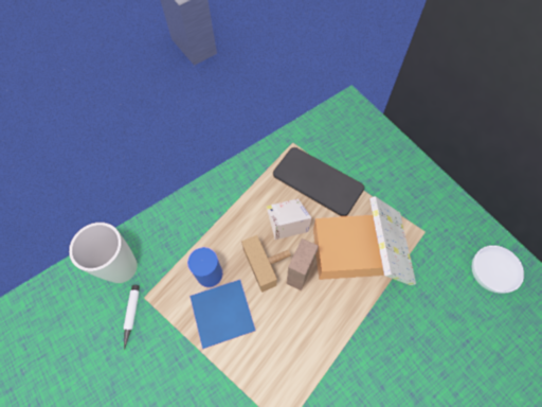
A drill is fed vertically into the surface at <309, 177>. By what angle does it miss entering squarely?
0°
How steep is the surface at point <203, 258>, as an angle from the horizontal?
0°
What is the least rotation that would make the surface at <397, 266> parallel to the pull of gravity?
40°
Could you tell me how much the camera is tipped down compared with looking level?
64°
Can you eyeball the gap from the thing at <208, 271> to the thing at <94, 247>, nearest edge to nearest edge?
8.7 cm
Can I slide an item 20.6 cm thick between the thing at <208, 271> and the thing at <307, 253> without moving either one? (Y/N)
N
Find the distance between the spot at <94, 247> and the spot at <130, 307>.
10.3 cm
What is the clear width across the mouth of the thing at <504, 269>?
6.9 cm
